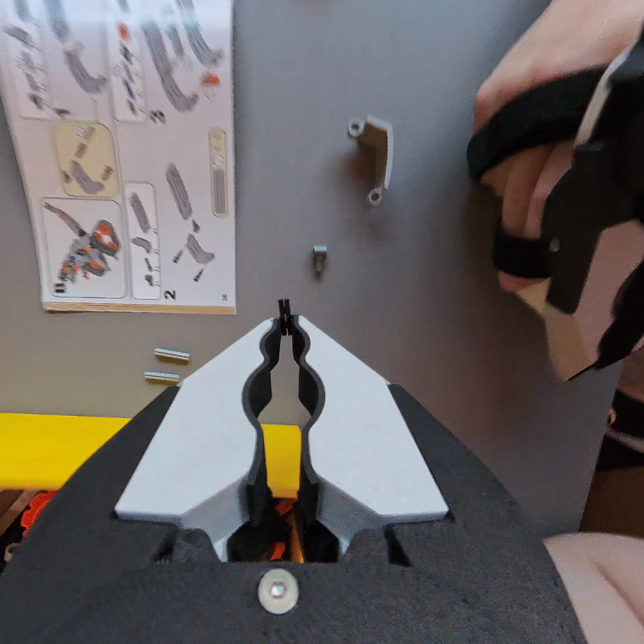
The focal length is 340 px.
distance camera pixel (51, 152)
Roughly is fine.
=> It's 8 in away.
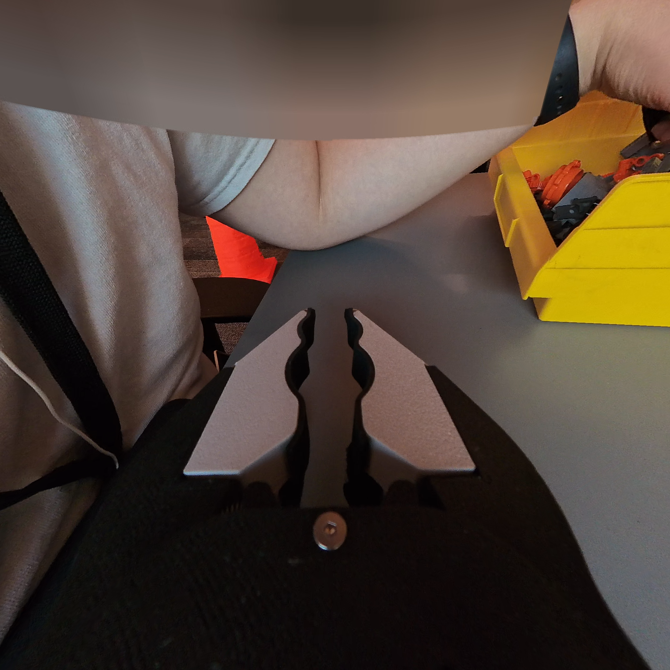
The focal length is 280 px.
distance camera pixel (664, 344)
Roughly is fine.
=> It's 7 in away.
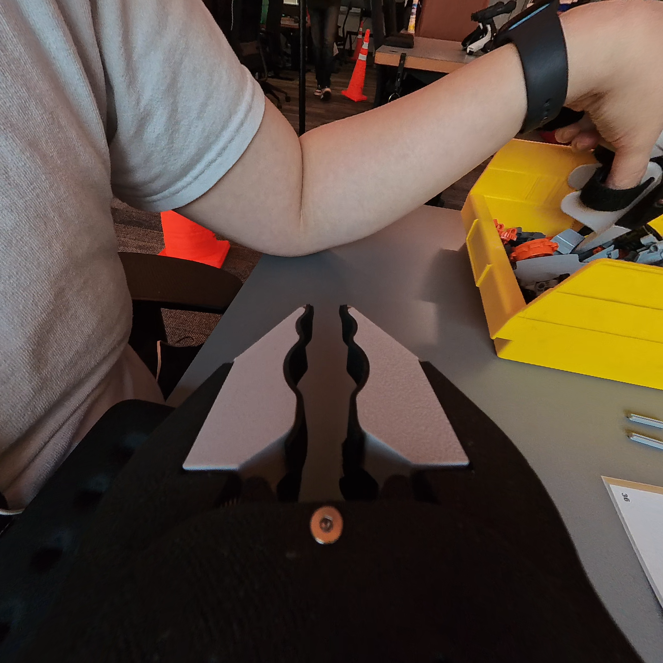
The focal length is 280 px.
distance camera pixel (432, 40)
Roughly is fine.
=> It's 61 in away.
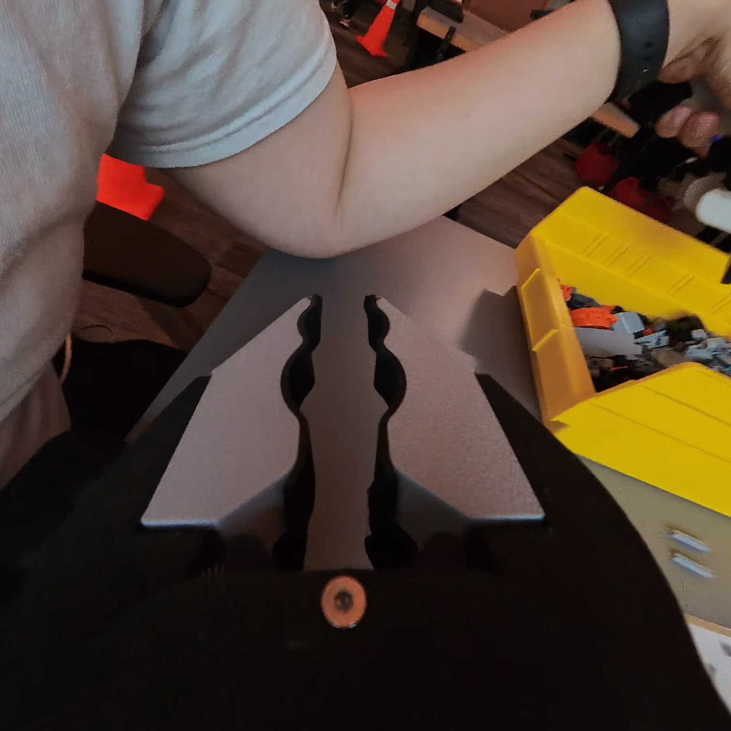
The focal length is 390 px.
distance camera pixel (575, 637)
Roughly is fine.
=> It's 2 in away.
